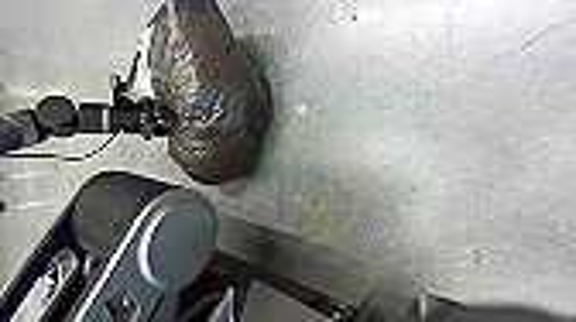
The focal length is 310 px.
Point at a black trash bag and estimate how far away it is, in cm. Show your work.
Location: (207, 83)
Edges: (163, 100), (255, 76)
Size in the image = √((255 - 163)² + (100 - 76)²) = 95 px
Actual size ≈ 16.7 cm
Depth = focal length · actual size / size in the image = 310 · 16.7 / 95 = 54.5 cm
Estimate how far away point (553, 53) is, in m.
0.364
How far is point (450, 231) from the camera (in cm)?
43.7
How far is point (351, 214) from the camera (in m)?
0.524
